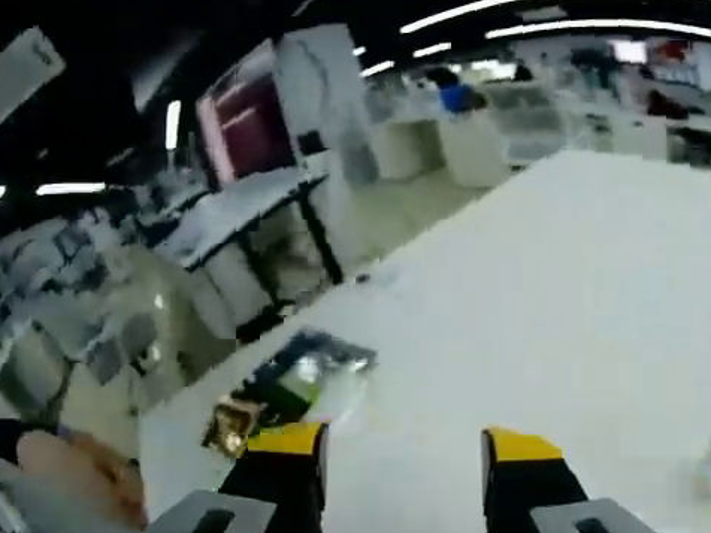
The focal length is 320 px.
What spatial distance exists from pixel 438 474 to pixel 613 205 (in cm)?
48.3

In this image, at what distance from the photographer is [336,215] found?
186.8 centimetres

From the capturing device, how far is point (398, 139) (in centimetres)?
309.3

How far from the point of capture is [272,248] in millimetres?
2193

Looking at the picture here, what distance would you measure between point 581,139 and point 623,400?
5.780ft

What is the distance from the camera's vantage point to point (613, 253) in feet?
0.950

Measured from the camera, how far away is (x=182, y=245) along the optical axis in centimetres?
43.8

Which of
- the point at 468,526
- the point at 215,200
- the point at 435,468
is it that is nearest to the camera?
the point at 468,526

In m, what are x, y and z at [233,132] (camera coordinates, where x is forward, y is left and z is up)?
(0.548, 0.244, 0.261)

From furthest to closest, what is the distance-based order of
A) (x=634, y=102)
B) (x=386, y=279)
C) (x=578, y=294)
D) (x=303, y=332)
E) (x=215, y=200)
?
(x=634, y=102) > (x=215, y=200) > (x=386, y=279) > (x=303, y=332) > (x=578, y=294)

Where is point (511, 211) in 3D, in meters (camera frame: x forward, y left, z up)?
(0.466, -0.251, 0.093)

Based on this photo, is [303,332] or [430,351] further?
[303,332]

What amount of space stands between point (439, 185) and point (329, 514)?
10.007 feet

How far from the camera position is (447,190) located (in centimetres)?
275.0

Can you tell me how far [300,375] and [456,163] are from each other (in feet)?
8.634

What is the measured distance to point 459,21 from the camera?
3.584 metres

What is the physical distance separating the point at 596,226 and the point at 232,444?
1.695 feet

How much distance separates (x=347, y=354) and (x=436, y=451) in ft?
0.457

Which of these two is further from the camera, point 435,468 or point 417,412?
point 417,412

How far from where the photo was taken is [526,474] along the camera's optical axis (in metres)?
0.065

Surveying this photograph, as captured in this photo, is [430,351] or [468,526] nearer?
[468,526]

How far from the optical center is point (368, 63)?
3796mm

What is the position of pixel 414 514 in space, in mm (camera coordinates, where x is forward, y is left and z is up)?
(152, -31, -156)
